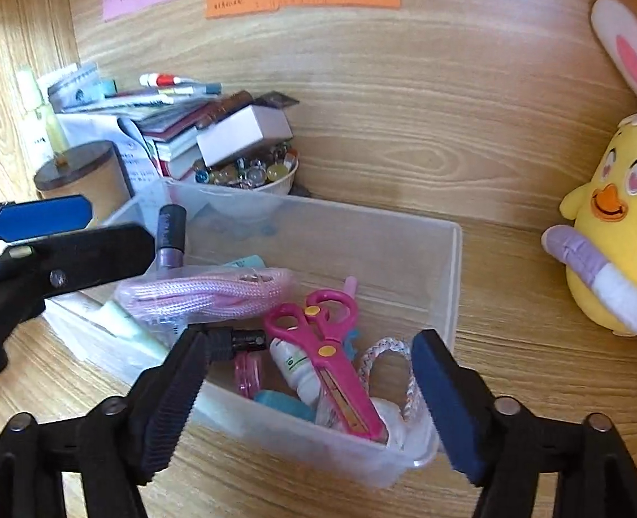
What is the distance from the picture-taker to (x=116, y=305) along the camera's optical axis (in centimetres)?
17.2

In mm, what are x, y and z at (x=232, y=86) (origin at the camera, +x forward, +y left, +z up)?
(352, 97, 194)

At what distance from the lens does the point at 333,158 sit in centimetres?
36.8

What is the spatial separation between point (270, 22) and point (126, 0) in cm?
21.8

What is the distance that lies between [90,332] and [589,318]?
0.354 metres

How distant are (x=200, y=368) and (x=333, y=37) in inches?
12.26

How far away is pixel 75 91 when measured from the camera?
34.2 centimetres

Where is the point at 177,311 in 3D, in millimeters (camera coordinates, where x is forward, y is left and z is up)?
(193, 83, -31)

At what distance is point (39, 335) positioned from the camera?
24.5 cm

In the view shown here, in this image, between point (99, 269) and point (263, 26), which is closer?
point (99, 269)

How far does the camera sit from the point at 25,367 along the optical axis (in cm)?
21.7

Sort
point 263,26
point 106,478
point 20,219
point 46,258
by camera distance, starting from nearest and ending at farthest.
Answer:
point 106,478
point 46,258
point 20,219
point 263,26

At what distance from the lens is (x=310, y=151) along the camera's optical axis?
0.372m

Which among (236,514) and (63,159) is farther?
(63,159)

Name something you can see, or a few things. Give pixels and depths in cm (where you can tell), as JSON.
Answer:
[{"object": "wooden desk", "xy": [511, 370], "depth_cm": 21.3}, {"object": "clear plastic bin", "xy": [451, 256]}]

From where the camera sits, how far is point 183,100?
286mm

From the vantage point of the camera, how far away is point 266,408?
13.1 cm

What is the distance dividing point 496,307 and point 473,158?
15.1 centimetres
